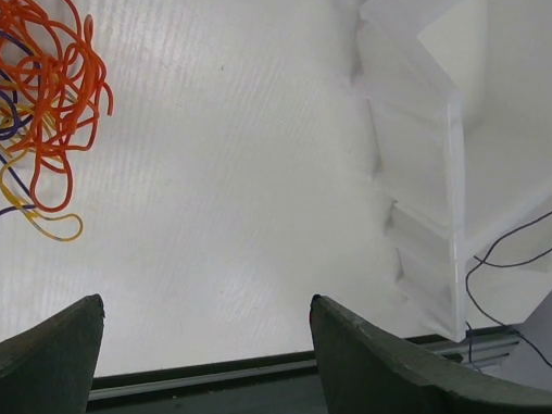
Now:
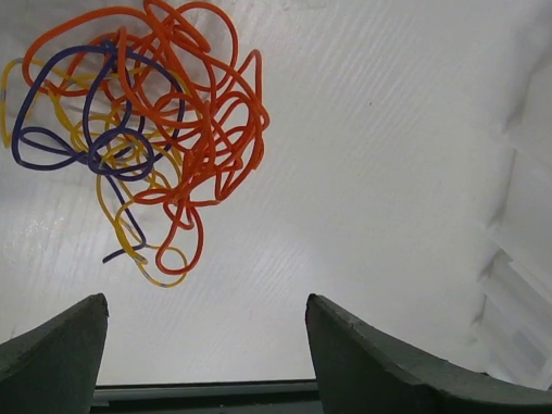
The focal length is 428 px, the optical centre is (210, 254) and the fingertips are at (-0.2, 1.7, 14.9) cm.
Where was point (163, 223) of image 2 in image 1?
[44, 175]
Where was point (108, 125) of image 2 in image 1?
out of view
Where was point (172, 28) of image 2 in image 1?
[17, 6]
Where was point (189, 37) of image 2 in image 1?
[34, 13]
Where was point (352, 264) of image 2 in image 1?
[257, 226]
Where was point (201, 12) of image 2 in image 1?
out of view
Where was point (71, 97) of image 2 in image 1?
out of view
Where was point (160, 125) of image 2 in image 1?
[23, 89]
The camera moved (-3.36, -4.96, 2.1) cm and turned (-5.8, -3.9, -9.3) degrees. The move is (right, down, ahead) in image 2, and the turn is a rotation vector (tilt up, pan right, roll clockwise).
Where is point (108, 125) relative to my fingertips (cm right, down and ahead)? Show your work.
Same point in image 1: out of view, so can't triangulate
Depth ~ 15.4 cm
Right of the camera = (x - centre x) * depth / focal length = (108 - 210) * 15.4 / 428 = -3.7 cm
Down from the camera = (y - centre y) * depth / focal length = (125 - 254) * 15.4 / 428 = -4.6 cm
From the fingertips = (right, down, depth) - fingertips = (-3.7, -4.6, 15.4) - (-0.2, 1.7, 14.9) = (-3.5, -6.3, 0.5) cm
Between the fingers? no
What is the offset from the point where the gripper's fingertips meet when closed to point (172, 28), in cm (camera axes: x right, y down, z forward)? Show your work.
Same point in image 1: (17, 6)
Lens distortion: small
Without the rotation = (17, 6) rotated by (5.8, 3.9, 9.3) degrees = (86, -76)
Disparity in y = -76 - 28 = -104 px
Pixels from centre = -76 - 254 = -330 px
Depth = (focal length * move down - pixels from centre * move ahead) / disparity = (428 * (-4.96) - (-330) * 2.1) / (-104) = (-2122.88 - (-693)) / (-104) = -1429.88 / (-104) = 13.7 cm
Right of the camera = (x - centre x) * depth / focal length = (172 - 210) * 13.7 / 428 = -1.2 cm
Down from the camera = (y - centre y) * depth / focal length = (28 - 254) * 13.7 / 428 = -7.2 cm
From the fingertips = (right, down, depth) - fingertips = (-1.2, -7.2, 13.7) - (-0.2, 1.7, 14.9) = (-1.0, -8.9, -1.2) cm
Between the fingers? no
